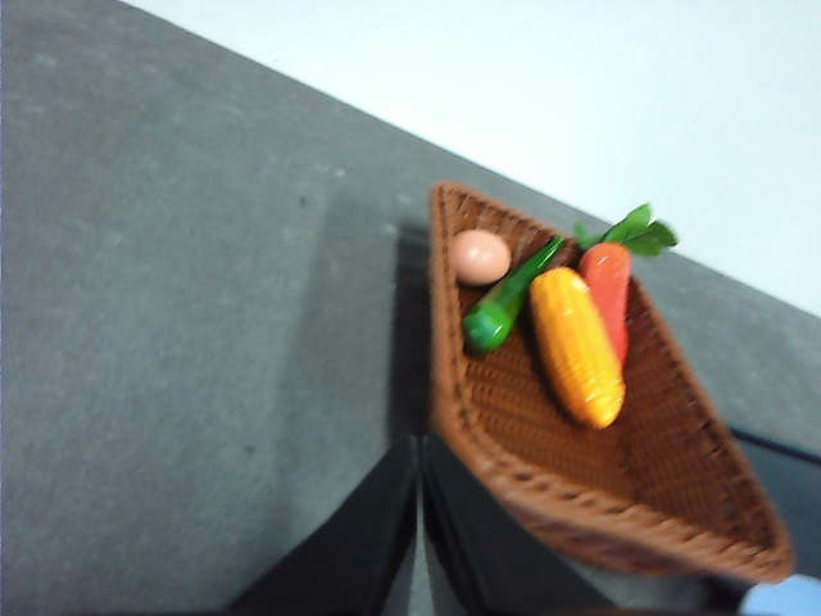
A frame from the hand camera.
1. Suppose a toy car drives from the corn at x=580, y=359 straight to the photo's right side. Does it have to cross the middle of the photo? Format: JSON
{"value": "no"}
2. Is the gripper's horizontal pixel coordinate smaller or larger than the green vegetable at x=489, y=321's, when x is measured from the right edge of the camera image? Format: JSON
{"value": "larger"}
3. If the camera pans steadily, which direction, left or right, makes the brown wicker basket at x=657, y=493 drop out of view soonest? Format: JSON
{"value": "left"}
